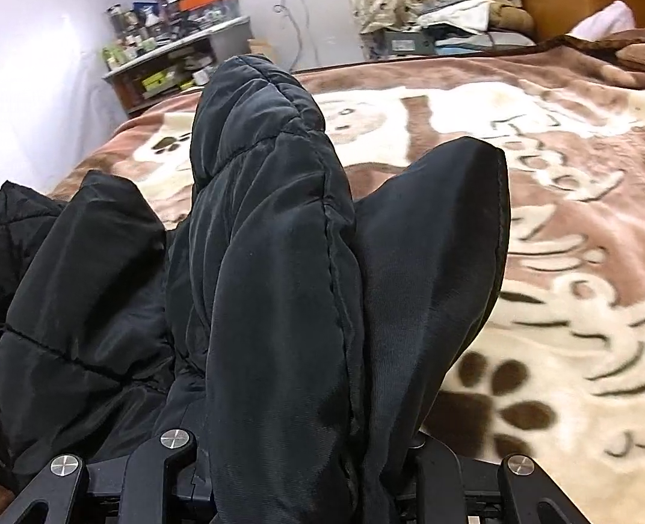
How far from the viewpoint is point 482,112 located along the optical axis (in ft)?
2.25

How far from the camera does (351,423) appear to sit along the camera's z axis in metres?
0.08

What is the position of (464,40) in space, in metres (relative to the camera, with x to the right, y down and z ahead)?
(0.640, -0.966, 1.323)

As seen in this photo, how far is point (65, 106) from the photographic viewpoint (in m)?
1.42

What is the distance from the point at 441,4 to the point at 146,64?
1.61m

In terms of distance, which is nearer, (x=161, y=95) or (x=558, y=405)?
(x=558, y=405)

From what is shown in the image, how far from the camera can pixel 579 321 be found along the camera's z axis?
31.3 centimetres

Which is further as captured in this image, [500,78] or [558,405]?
[500,78]

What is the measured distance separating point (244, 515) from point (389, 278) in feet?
0.22

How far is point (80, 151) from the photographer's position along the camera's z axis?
1.54m

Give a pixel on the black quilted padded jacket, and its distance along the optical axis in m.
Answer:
(274, 293), 0.091 m

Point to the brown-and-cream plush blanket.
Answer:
[623,305]

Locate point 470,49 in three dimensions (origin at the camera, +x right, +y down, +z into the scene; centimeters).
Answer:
(66.4, -92.6, 133.2)

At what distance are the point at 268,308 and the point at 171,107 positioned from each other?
1222mm

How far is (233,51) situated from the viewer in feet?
5.41

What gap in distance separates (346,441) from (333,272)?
0.04 metres

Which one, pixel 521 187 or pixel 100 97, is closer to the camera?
pixel 521 187

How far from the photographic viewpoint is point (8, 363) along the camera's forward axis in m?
0.17

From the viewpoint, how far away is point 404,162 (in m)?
0.59
